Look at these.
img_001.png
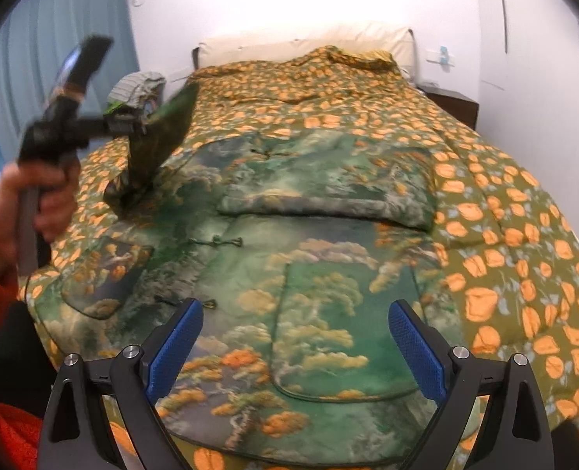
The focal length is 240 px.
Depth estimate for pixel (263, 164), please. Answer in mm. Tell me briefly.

Somewhere near 415 mm.

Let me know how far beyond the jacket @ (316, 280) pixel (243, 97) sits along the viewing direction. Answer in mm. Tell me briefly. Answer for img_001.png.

Pixel (243, 97) is farther by 879 mm.

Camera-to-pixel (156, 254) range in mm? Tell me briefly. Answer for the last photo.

Approximately 296 mm.

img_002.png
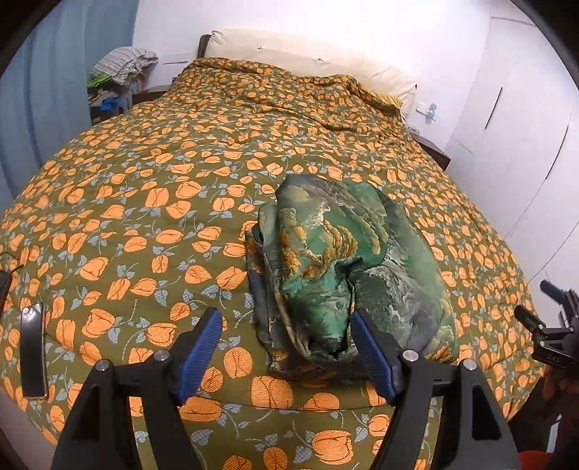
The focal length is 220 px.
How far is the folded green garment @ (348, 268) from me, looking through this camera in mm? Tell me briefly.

205 mm or so.

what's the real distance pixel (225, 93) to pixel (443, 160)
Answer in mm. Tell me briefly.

roughly 1713 mm

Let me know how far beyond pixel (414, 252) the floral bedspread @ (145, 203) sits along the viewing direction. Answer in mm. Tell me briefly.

Around 89 mm, I think.

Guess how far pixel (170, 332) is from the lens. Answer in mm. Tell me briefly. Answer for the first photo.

About 81 mm from the camera.

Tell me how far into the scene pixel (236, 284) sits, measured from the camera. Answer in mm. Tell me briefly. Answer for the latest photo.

293 mm from the camera.

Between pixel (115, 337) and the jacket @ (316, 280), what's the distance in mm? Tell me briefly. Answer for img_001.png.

Just about 232 mm.

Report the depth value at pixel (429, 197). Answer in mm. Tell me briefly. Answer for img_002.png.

It's about 641 mm away.

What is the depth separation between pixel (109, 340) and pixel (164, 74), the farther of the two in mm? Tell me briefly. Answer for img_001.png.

Around 1523 mm, I think.

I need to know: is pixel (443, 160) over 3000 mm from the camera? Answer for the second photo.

No

